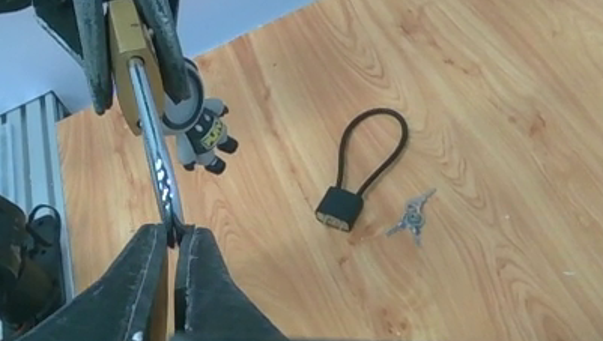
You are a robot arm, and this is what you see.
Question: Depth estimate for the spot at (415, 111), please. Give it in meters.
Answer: about 0.658 m

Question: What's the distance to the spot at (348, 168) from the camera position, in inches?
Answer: about 25.1 in

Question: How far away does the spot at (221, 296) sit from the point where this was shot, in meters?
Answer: about 0.098 m

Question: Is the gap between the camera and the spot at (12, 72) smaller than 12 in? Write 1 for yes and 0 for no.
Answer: 0

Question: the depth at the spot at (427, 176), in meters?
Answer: about 0.612 m

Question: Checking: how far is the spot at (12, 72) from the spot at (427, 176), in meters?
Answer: about 0.529 m

